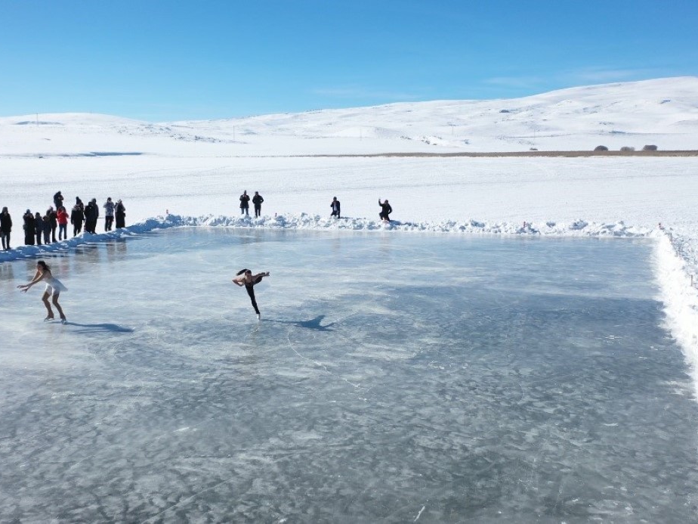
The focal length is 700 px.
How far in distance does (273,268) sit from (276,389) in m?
8.86

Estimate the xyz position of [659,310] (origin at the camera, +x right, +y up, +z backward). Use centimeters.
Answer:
(546, -85, -1230)

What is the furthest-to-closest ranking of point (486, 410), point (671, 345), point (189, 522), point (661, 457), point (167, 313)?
point (167, 313)
point (671, 345)
point (486, 410)
point (661, 457)
point (189, 522)

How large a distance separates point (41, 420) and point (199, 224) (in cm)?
2106

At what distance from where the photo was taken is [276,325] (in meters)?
11.4

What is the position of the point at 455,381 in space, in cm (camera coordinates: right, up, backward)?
(131, -147, -858)

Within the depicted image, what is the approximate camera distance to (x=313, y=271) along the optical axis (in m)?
16.7

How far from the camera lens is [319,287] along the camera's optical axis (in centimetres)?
1453

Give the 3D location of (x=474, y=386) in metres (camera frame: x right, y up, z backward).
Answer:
(1.52, -1.49, -8.42)

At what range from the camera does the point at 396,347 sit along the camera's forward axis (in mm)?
10122

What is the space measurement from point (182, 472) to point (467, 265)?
40.0 ft

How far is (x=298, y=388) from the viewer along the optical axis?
27.5 feet

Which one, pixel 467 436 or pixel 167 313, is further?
pixel 167 313

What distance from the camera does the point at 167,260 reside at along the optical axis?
18.5m

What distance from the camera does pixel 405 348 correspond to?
10.1m

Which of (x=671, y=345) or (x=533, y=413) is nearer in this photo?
(x=533, y=413)

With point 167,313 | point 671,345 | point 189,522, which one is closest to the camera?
point 189,522

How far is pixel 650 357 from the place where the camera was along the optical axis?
31.3ft

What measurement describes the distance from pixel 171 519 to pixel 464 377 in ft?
14.5

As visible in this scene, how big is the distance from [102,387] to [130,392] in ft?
1.45

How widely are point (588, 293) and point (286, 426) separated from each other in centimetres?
871

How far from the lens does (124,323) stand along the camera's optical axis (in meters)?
11.5

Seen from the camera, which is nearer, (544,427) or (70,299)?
(544,427)
